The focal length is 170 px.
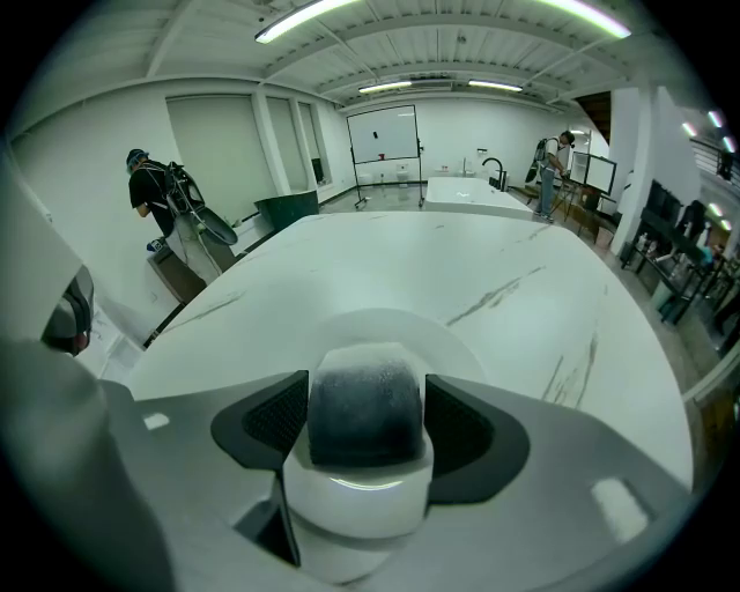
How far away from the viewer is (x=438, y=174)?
14.003ft

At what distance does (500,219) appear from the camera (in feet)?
1.050

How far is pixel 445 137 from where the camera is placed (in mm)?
3582

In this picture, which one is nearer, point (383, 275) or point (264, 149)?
point (383, 275)

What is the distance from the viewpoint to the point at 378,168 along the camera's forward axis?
14.576ft

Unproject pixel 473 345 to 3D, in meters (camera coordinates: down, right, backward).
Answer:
(0.047, 0.090, -0.132)

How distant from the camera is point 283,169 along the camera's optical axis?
9.193 ft

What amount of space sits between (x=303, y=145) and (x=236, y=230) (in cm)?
256.7

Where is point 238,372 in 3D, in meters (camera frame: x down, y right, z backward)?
(0.081, -0.126, -0.139)

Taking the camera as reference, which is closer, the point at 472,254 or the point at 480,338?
the point at 480,338

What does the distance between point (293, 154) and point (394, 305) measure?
4.483 metres

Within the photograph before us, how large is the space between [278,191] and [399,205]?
7.920ft

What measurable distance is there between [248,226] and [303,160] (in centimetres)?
222.1

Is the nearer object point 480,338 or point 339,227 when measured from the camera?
point 480,338

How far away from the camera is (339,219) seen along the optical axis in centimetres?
41.4

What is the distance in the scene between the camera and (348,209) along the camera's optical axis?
11.151ft

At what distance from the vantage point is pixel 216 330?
7.21 inches

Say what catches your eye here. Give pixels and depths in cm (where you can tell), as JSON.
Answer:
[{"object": "person", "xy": [163, 202]}, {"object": "whiteboard", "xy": [382, 133], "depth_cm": 245.8}]
